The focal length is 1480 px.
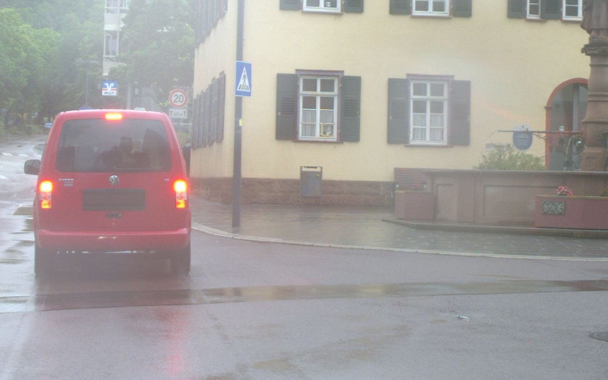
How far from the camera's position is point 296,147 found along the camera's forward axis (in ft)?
114

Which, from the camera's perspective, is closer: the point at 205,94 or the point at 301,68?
the point at 301,68

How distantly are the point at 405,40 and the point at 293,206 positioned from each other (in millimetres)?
4760

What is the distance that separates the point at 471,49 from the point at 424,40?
117cm

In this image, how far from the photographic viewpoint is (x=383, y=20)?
35.1 meters

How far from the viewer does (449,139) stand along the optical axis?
116ft

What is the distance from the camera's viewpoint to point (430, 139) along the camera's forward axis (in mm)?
35309

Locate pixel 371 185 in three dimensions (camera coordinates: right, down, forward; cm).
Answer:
(159, -10, 3490)

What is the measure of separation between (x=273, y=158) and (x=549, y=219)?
1179 centimetres

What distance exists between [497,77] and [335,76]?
391 centimetres

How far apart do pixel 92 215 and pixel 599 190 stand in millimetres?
11024

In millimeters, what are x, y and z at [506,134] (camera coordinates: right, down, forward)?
(4855, -1315, 35442)

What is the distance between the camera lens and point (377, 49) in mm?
35037

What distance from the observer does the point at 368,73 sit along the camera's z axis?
35.0 metres

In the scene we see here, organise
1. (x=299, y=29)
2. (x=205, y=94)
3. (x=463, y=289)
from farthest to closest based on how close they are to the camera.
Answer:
(x=205, y=94) > (x=299, y=29) > (x=463, y=289)

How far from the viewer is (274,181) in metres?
34.6

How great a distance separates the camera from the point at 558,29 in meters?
35.6

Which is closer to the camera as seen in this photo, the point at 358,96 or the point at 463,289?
the point at 463,289

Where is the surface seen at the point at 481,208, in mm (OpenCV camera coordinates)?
(3029, 317, 25315)

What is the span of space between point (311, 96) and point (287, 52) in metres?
1.18

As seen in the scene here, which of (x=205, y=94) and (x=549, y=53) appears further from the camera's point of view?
(x=205, y=94)

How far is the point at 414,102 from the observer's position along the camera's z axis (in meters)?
35.2

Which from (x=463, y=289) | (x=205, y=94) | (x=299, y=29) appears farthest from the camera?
(x=205, y=94)
